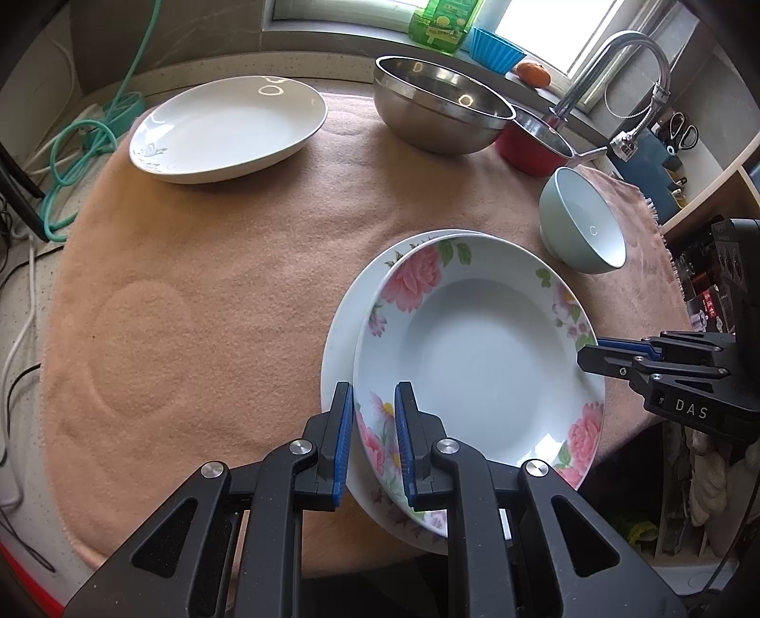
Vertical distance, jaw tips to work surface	1.2 inches
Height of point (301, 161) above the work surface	0.0 inches
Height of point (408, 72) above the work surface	1.9 inches
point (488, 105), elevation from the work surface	2.1 inches
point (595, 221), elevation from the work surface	1.6 inches
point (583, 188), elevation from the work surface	2.1 inches
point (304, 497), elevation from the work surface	3.2 inches
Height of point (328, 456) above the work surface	3.0 inches
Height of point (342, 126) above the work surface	0.0 inches
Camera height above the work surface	6.3 inches
